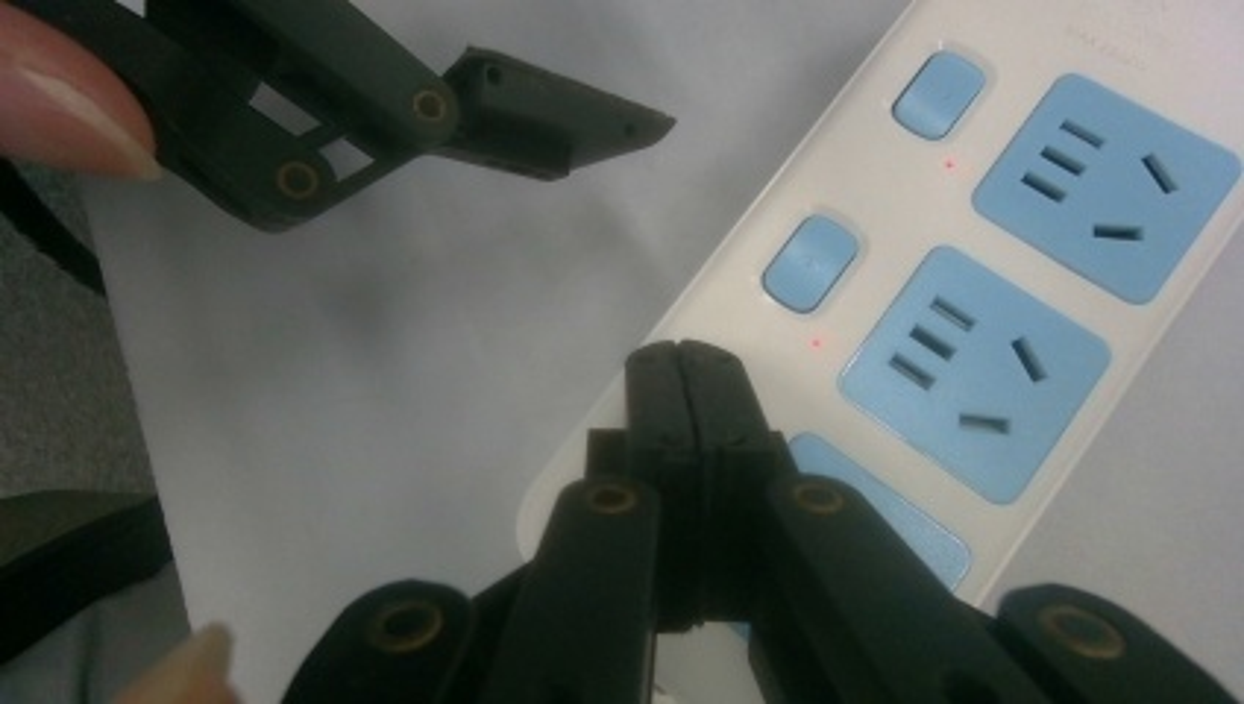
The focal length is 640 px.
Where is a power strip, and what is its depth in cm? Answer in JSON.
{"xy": [943, 286], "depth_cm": 11.2}
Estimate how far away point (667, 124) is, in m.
0.122
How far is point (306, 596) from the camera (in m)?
0.141
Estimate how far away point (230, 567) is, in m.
0.144
